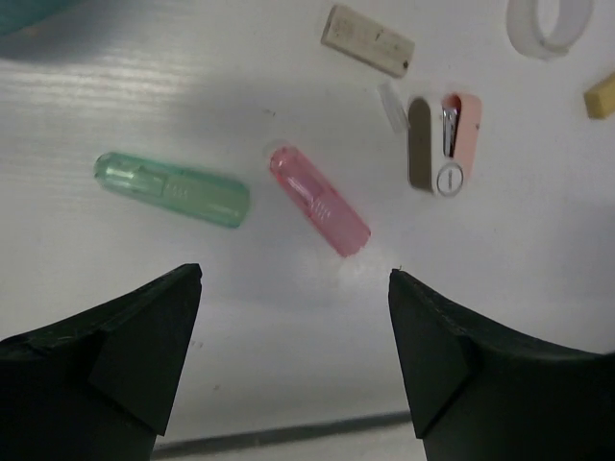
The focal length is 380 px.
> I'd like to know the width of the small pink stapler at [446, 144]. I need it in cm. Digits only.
4.2
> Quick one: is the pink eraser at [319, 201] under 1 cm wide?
no
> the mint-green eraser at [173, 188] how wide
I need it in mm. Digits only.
25
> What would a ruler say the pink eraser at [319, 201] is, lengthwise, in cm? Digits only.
8.6
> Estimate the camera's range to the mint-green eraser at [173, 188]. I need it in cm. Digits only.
21.2
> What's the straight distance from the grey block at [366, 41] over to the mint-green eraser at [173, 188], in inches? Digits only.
5.5
